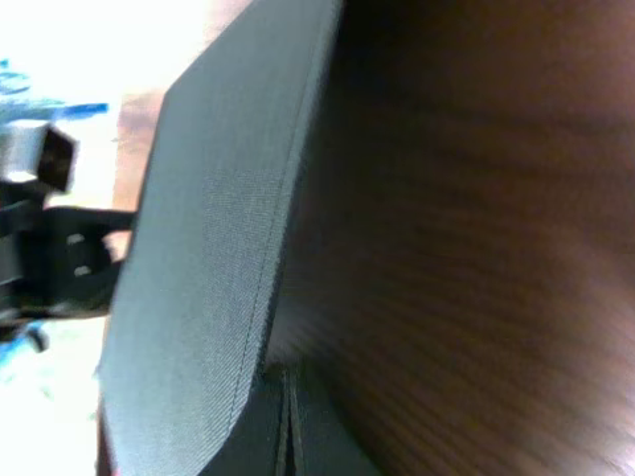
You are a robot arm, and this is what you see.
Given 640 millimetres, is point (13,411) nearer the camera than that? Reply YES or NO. NO.
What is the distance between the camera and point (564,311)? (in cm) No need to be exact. 11 centimetres.
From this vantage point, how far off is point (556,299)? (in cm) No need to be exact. 11 centimetres.
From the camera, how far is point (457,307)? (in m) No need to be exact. 0.14 metres.
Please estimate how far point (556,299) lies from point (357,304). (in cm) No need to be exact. 8 centimetres.
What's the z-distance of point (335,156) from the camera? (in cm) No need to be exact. 19 centimetres.
